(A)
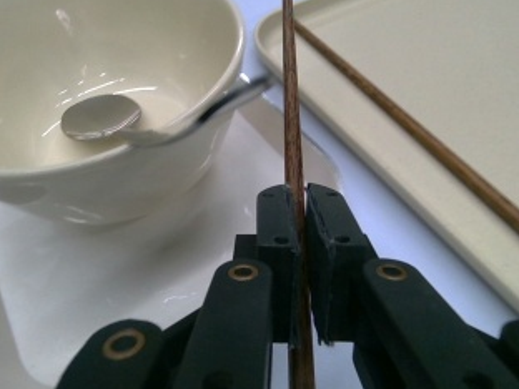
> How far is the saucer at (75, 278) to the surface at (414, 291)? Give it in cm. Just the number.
13.4
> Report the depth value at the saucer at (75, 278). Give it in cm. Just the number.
14.8
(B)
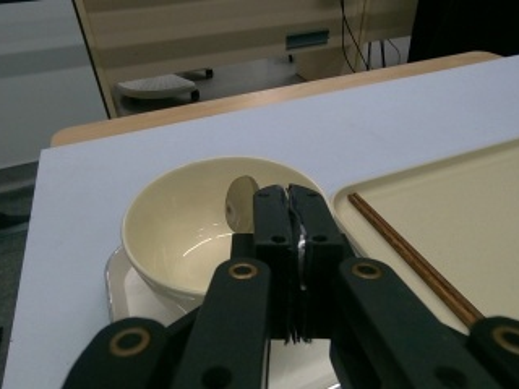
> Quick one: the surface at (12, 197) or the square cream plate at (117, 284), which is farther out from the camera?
surface at (12, 197)
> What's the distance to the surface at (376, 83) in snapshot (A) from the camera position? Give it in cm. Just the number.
20.9
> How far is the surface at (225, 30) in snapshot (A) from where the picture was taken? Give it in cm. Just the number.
14.3
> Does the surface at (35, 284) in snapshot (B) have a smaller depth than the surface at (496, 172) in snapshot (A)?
nope
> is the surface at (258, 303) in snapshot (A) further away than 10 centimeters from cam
nope
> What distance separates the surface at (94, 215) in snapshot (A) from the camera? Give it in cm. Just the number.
12.5
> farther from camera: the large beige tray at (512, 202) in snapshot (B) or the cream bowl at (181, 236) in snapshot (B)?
large beige tray
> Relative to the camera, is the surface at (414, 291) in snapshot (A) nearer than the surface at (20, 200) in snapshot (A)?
yep
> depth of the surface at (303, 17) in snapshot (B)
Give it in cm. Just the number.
149.3
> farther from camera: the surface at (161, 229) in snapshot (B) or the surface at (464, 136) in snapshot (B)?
surface at (464, 136) in snapshot (B)
